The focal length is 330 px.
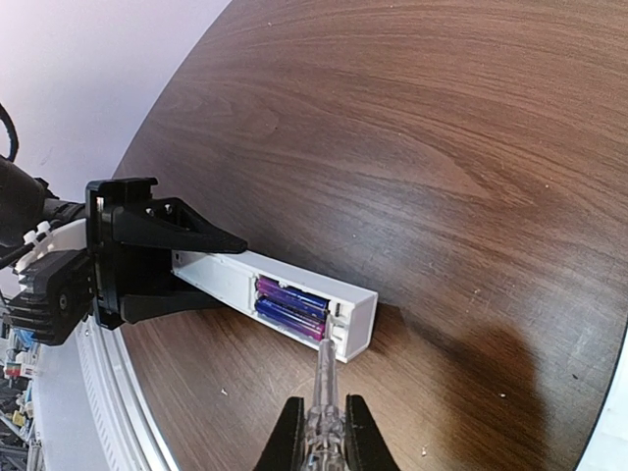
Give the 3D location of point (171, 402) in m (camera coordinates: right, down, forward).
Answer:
(-0.119, 0.136, 0.226)

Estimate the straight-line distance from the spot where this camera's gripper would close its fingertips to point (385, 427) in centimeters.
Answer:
6.1

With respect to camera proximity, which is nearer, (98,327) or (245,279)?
(245,279)

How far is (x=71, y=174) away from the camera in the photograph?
0.54 meters

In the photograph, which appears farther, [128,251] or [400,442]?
[128,251]

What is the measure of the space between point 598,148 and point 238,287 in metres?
0.20

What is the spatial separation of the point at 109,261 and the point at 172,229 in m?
0.05

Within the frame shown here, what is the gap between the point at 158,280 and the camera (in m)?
0.21

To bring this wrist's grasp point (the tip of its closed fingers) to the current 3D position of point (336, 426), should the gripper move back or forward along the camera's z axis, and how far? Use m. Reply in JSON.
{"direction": "back", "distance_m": 0.019}

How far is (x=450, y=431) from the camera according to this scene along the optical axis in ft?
0.38

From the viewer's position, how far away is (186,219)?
21.0cm

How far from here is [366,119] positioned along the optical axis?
20.8cm

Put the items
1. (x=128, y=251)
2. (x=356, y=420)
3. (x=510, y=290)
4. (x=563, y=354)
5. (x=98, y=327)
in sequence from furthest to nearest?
1. (x=98, y=327)
2. (x=128, y=251)
3. (x=510, y=290)
4. (x=563, y=354)
5. (x=356, y=420)

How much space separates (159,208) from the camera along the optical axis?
199 millimetres

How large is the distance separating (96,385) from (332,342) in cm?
37.1

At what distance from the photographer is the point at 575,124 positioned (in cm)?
12.5

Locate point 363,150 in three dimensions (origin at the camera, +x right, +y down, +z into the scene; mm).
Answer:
(27, -51, 199)

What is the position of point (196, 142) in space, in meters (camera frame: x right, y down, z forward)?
(-0.138, -0.102, 0.351)

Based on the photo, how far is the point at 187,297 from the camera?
0.623 ft

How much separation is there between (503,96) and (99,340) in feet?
1.56

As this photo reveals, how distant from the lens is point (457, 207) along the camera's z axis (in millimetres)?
151

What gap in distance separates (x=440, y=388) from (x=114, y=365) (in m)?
0.34

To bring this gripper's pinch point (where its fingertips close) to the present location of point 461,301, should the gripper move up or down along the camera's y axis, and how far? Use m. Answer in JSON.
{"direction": "up", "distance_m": 0.024}

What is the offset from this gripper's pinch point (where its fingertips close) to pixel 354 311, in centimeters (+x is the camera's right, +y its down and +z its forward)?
(1.3, -2.2, 4.3)

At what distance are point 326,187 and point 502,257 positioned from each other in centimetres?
11.4

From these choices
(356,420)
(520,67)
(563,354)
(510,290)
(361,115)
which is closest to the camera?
(356,420)

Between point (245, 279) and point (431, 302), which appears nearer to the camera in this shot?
point (431, 302)
